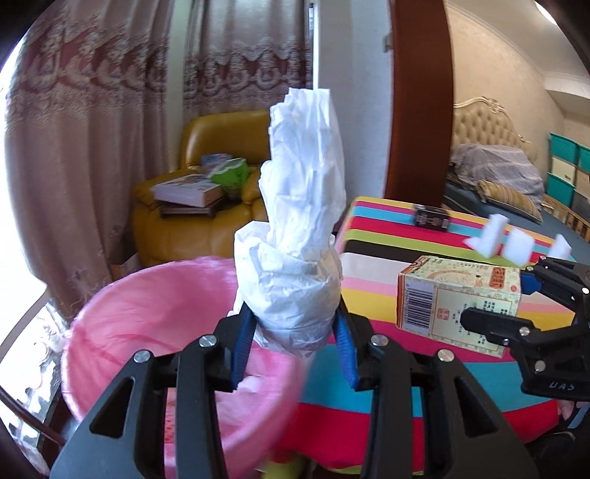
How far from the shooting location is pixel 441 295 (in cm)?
12.9

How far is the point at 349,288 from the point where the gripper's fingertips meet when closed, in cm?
16.4

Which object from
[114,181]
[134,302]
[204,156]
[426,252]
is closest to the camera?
[134,302]

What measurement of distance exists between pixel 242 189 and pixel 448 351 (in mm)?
1081

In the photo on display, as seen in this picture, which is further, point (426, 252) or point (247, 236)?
point (426, 252)

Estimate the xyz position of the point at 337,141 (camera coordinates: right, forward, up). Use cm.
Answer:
(1.6, 7.9, 3.8)

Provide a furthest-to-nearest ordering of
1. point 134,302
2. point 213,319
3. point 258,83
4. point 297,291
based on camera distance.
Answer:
point 258,83 → point 213,319 → point 134,302 → point 297,291

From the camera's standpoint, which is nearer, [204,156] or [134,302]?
[134,302]

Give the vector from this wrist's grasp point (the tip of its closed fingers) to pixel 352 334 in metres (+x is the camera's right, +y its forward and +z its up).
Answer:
(0.023, -0.048, -0.001)

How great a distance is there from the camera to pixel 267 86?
1.489 meters

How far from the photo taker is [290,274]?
85mm

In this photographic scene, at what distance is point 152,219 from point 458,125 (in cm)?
254.1

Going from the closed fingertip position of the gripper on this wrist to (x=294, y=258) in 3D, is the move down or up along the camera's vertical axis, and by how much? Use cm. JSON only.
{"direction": "up", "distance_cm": 2.9}

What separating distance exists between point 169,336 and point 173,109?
1735 mm

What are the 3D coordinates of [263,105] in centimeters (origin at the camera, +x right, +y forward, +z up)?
(-25.9, 157.0, 110.1)

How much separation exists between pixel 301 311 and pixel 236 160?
4.475 feet

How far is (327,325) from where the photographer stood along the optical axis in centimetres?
9.9

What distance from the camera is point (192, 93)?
144.7 centimetres

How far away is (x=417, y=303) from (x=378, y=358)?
0.317 ft

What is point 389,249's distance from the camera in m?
0.357

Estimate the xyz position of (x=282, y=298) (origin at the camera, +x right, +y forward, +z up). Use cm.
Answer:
(-0.5, 8.6, -2.1)

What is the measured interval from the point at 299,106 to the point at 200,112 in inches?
79.24

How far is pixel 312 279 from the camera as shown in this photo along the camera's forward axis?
8.6 cm

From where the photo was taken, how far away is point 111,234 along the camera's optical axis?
37.89 inches

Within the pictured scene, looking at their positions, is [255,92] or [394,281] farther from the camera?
[255,92]

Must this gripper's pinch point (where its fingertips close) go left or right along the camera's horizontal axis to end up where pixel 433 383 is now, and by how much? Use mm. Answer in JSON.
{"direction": "right", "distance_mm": 47}

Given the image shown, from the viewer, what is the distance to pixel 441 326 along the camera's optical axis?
5.17 inches
